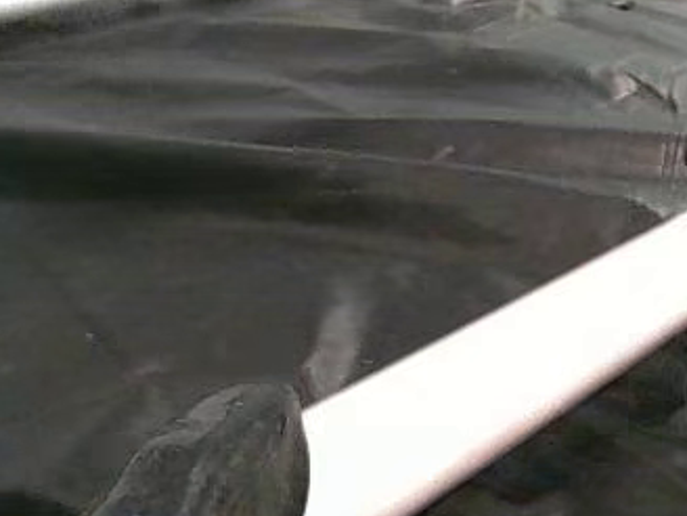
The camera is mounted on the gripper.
**Question:** depth check: the point at (156, 303) vs the leg at pixel (556, 351), which is farther
**Answer:** The point at (156, 303)

**Question:** Which has the lower depth value, the point at (179, 353) or the point at (520, 315)?
**Answer:** The point at (520, 315)

**Question:** camera to the point at (9, 372) distance pls
Give it in centimetres. Roughly is fine.
**Answer:** Approx. 28 cm

**Question:** I'm checking: the point at (489, 271) further than 20 cm from the camera? Write 1 for yes and 0 for no.
**Answer:** 1

**Question:** Say which is nearer to the lens: the point at (625, 105) or the point at (436, 418).
**Answer:** The point at (436, 418)

